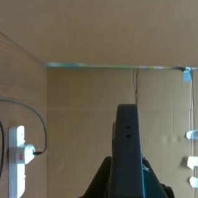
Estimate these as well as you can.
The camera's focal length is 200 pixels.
Question: So how far away from us is the spot at [196, 98] in this picture in inches?
Answer: 40

Question: Quick one: depth of the plain cardboard wall near [117, 27] in inches?
Answer: 21

Question: Where along the depth axis is the spot at [67, 87], counting from the camera in inches?
Answer: 41

Question: Checking: how far is the spot at [181, 137] from my camera right now in inches?
Answer: 40

Question: Which is farther away in this picture, the spot at [11, 110] or the spot at [182, 162]?
Answer: spot at [182, 162]

Question: Relative to the camera, is the spot at [38, 53] farther off than the spot at [67, 91]? Return a boolean.
Answer: false

Question: Can you estimate how far the plain cardboard wall near [117, 27] is from the spot at [67, 91] in inches?
Answer: 22

